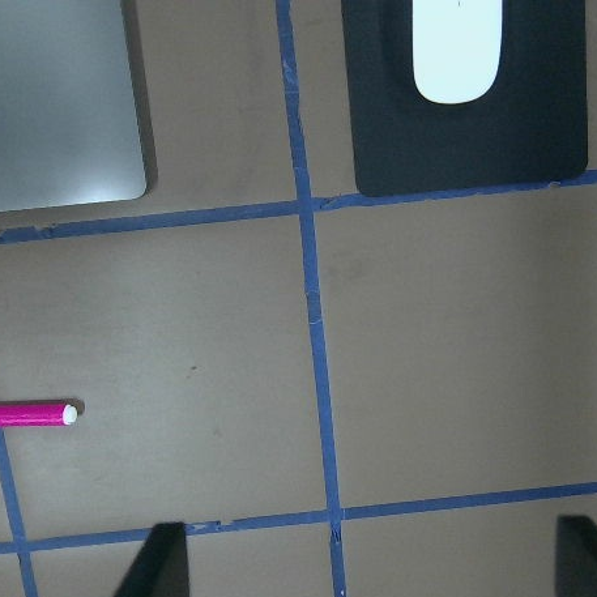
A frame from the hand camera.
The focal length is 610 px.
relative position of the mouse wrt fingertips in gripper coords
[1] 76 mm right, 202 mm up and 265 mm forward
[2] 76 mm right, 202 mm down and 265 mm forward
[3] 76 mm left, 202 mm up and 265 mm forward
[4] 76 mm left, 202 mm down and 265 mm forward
[1] 76 mm right, 202 mm up and 265 mm forward
